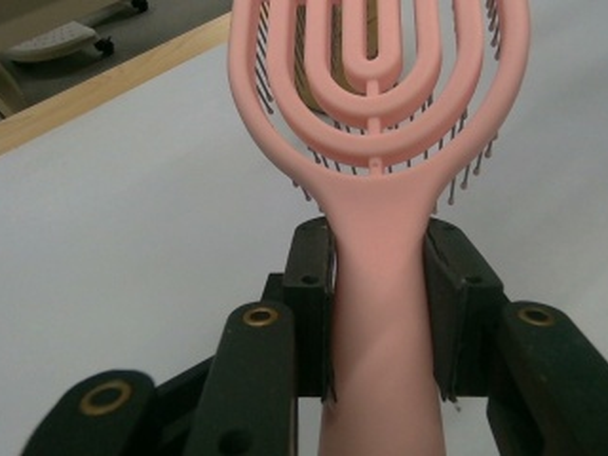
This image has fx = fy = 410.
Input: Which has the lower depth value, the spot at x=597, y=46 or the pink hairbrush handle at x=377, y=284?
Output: Pretty sure it's the pink hairbrush handle at x=377, y=284.
